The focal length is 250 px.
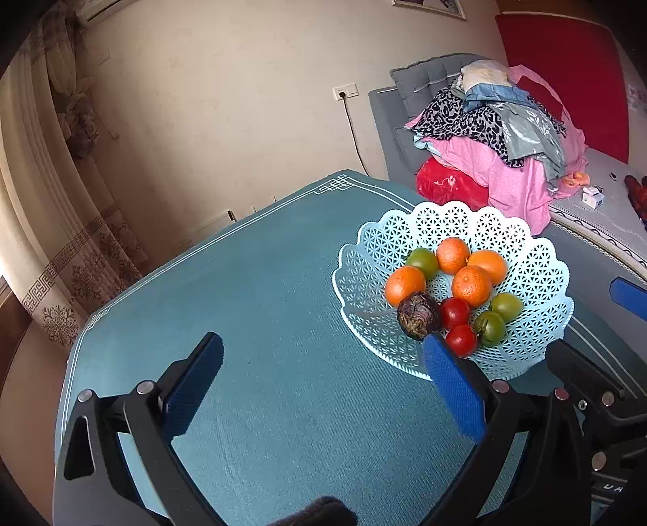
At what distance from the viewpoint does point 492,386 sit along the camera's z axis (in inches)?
2.49

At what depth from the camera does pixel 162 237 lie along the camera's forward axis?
49.64 inches

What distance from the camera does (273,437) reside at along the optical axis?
170 mm

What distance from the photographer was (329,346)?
228mm

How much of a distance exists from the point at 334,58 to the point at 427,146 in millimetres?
813

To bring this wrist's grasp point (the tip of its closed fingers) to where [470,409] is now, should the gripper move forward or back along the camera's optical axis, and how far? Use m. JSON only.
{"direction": "back", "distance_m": 0.071}

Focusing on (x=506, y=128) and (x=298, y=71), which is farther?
(x=298, y=71)

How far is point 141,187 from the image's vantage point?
107.3cm

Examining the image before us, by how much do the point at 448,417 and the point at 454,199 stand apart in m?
1.333

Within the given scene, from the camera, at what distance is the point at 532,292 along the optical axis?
16.7 centimetres

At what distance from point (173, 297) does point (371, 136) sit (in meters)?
1.611

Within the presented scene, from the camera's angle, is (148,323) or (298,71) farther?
(298,71)

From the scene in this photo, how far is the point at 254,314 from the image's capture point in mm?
289

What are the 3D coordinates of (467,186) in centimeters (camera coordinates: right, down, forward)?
(77.9, -42.4, 110.8)

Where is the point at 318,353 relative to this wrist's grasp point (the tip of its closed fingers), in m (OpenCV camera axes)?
(-0.002, 0.048, 0.095)

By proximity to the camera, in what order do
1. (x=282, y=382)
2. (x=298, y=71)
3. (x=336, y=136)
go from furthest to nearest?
1. (x=336, y=136)
2. (x=298, y=71)
3. (x=282, y=382)

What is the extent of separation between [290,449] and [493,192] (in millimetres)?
1241

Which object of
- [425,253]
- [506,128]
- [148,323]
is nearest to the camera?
[425,253]

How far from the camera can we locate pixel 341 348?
0.731ft

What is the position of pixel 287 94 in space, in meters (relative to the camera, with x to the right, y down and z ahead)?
(-0.193, -0.993, 1.186)

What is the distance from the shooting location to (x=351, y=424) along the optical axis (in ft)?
0.541

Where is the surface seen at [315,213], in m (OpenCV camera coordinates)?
(-0.010, -0.094, 0.436)

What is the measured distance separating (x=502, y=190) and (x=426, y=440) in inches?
45.69

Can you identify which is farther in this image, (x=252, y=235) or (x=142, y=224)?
(x=142, y=224)

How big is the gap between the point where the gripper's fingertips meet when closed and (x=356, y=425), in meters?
0.099

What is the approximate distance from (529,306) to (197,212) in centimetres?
149.2

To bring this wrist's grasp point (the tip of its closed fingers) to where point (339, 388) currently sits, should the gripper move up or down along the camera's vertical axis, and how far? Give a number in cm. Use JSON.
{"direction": "down", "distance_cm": 6.8}
